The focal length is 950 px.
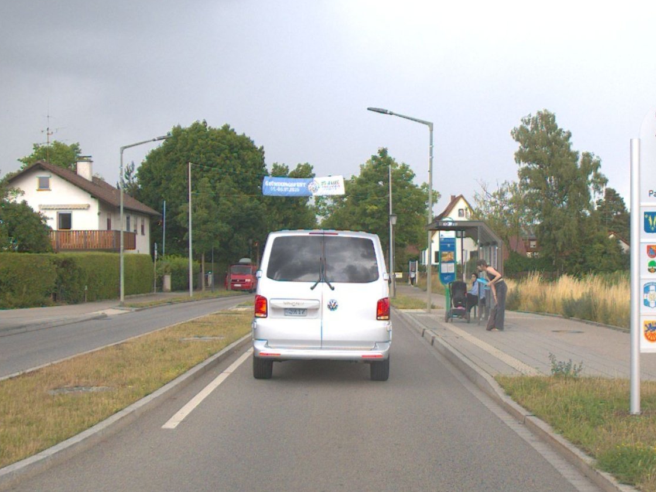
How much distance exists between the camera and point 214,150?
77426 mm

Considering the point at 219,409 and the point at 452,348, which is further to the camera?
the point at 452,348

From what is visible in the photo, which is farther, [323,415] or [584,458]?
[323,415]

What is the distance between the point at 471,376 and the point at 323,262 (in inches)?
122

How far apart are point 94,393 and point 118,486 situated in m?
4.23

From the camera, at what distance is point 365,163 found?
6870 centimetres

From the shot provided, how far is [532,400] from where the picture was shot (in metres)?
10.1

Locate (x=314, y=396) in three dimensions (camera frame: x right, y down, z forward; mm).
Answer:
(-155, 1736, 11395)

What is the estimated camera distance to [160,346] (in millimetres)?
17653

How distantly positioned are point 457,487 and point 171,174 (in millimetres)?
74490

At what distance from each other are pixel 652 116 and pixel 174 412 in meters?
5.56

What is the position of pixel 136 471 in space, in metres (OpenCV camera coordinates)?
(-1.43, 1.60, 7.07)

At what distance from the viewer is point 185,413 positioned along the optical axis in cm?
980

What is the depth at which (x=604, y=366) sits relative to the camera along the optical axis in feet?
44.8

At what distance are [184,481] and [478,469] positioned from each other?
86.5 inches

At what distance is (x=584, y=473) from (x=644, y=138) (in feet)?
11.5

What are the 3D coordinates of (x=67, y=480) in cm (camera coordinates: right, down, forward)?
(-186, 160, 680)

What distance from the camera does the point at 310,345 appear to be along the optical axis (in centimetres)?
1183

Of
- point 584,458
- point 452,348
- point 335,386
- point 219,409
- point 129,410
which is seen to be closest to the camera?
point 584,458

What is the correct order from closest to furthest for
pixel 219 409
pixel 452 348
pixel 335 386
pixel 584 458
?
pixel 584 458 < pixel 219 409 < pixel 335 386 < pixel 452 348

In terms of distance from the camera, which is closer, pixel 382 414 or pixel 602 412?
pixel 602 412

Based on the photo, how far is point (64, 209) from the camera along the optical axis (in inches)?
2573

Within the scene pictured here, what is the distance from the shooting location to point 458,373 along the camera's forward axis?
46.2 feet
